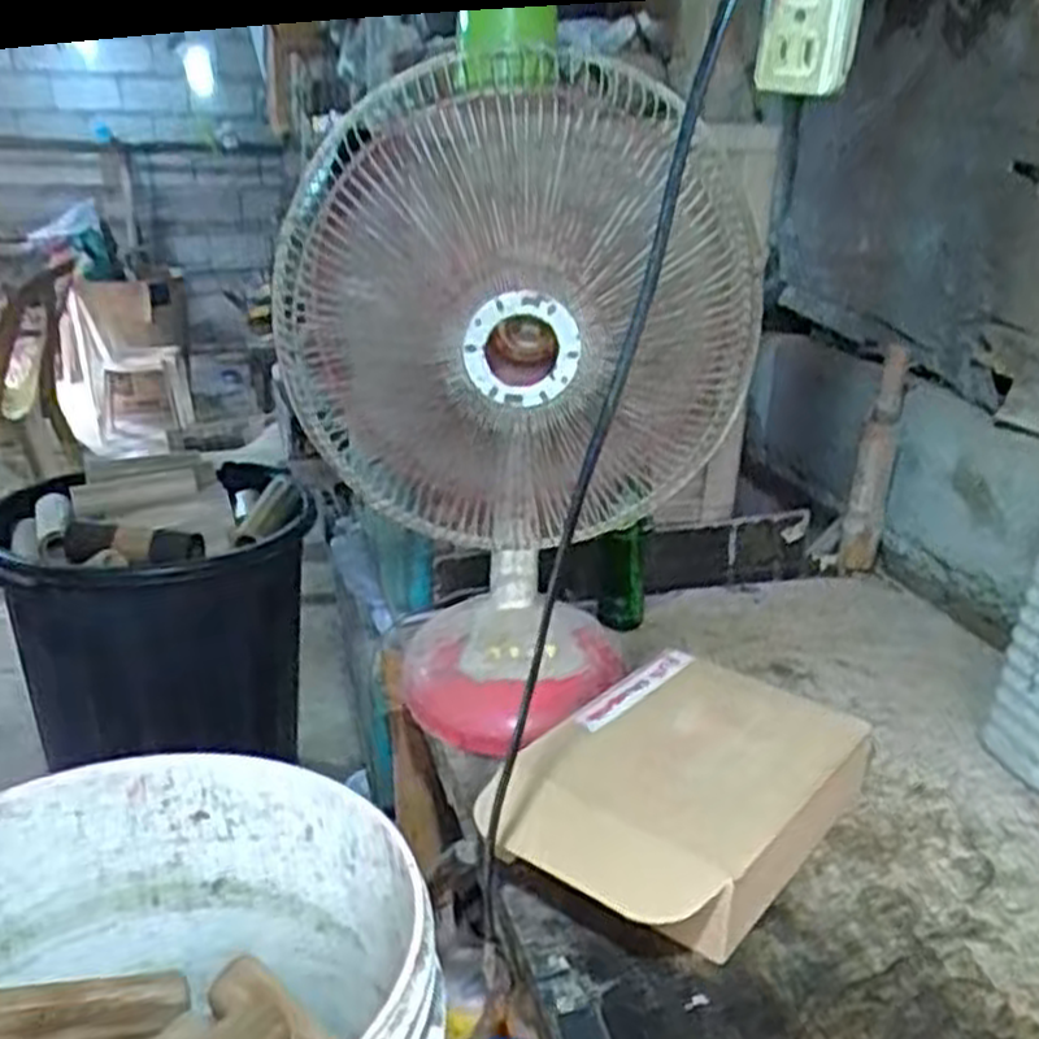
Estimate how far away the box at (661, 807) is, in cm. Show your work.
Endpoints: (527, 745), (795, 874)
True size ~ 24.0 cm
Size in the image = sqrt((795 - 527)**2 + (874 - 745)**2) = 297 px
Focal length ~ 1030 px
Distance = focal length * true size / size in the image = 1030 * 24.0 / 297 = 83.2 cm
